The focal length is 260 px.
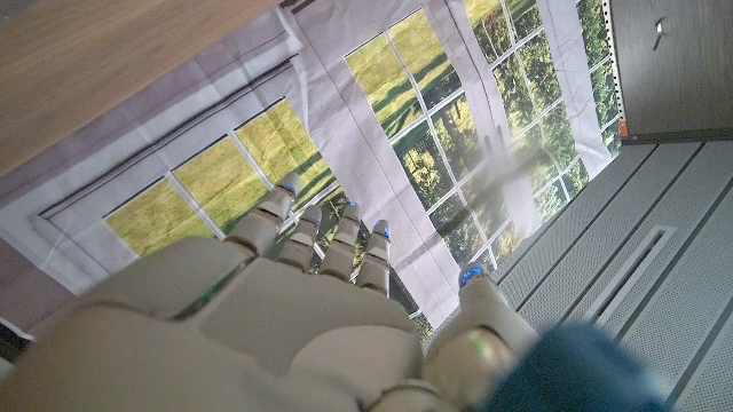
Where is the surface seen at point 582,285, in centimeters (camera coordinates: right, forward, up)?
(111.3, 134.9, -34.2)

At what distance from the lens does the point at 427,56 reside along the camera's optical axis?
0.602 meters

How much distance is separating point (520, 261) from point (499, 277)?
0.550 ft

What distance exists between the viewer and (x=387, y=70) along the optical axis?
57.7cm

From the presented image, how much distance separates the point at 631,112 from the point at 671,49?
40.6cm

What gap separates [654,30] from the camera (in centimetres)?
146.1

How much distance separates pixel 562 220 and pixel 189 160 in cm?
204.4

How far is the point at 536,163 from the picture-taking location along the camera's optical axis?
0.776m

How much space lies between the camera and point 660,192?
1.474 metres

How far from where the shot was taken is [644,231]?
1.370m

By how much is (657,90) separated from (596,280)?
1.243 meters

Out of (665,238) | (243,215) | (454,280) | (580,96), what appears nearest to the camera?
(243,215)

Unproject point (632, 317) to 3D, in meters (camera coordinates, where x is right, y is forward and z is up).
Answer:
(1.147, 1.123, -0.414)

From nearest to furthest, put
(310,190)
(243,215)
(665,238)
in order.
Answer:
(243,215) → (310,190) → (665,238)

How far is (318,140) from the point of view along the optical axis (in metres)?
0.552

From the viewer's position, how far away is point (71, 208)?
43.0 centimetres

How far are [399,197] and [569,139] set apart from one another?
622mm

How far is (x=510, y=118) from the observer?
2.343ft

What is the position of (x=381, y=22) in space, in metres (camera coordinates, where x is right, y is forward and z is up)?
(0.025, 0.565, 0.394)

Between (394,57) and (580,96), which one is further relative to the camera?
(580,96)

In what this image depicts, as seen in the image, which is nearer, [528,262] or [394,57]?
[394,57]

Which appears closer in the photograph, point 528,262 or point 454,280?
point 454,280

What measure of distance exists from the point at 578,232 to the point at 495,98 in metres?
1.371
